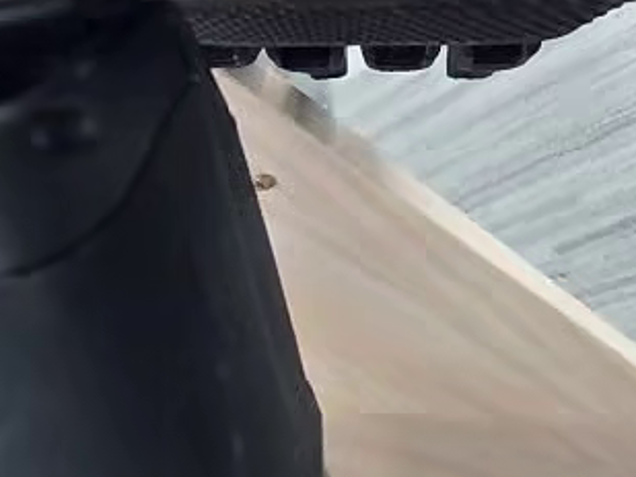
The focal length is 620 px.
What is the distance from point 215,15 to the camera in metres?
0.07

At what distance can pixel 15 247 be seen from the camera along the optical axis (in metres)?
0.05

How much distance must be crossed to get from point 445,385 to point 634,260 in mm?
615

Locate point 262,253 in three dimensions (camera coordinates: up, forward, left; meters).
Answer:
(-0.002, 0.074, 0.007)

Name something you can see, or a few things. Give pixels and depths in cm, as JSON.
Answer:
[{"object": "door panel", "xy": [501, 348], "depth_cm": 24.5}]

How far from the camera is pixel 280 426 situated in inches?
2.73

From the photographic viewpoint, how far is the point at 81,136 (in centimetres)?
4.9

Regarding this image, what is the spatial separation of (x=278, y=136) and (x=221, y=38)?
69 millimetres

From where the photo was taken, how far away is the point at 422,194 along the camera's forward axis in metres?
0.17

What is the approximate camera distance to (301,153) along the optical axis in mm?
154

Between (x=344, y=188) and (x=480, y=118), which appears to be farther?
(x=480, y=118)

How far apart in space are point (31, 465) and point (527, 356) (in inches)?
8.86

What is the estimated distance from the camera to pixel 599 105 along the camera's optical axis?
908mm

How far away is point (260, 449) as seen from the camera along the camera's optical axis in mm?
66

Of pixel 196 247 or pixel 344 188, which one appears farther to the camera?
pixel 344 188

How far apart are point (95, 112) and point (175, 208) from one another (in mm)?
11

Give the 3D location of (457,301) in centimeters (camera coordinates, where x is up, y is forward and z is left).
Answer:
(-2.1, 21.3, -4.7)

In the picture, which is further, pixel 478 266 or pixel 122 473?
pixel 478 266
